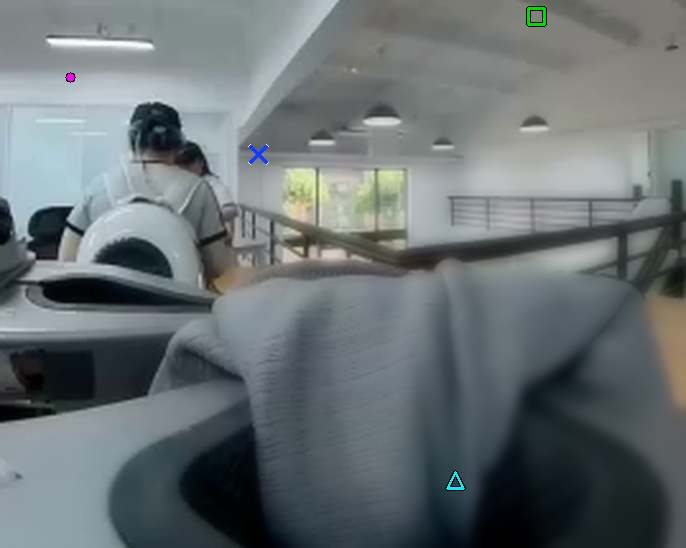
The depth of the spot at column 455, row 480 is 0.1m.
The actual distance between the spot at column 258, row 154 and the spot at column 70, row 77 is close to 3.9m.
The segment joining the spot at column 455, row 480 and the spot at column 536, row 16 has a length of 6.1m.
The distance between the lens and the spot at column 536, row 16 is 4.2m.
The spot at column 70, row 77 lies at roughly 4.5m from the camera.
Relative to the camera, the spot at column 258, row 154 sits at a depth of 7.7m.
